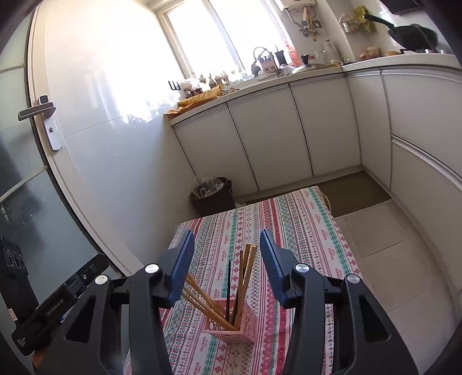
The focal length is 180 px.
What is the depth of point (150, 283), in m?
0.07
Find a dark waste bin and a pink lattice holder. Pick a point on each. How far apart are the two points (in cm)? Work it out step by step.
Dark waste bin: at (220, 201), depth ≈ 105.1 cm
Pink lattice holder: at (247, 333), depth ≈ 24.4 cm
Difference across the image ≈ 21.4 cm
Depth difference = 105.1 − 24.4 = 80.7 cm
Total distance = √(difference across the image² + depth difference²) = √(21.4² + 80.7²) = 83.5 cm
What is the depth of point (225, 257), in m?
0.53
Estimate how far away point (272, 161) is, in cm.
113.1
